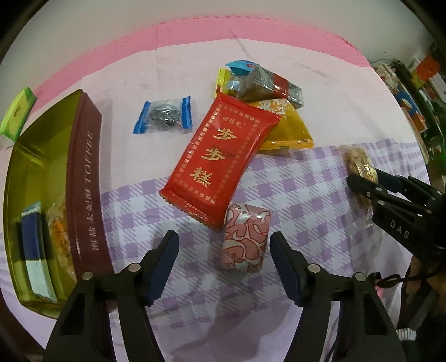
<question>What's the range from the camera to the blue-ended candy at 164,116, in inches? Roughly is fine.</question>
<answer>approx. 6 in</answer>
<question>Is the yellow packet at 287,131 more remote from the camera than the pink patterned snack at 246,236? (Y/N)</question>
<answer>Y</answer>
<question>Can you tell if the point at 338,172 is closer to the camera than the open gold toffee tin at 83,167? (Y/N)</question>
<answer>N</answer>
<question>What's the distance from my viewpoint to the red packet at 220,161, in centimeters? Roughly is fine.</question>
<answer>approx. 13 cm</answer>
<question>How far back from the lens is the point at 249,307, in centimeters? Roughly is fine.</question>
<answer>approx. 12 cm</answer>
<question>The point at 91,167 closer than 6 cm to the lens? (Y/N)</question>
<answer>N</answer>
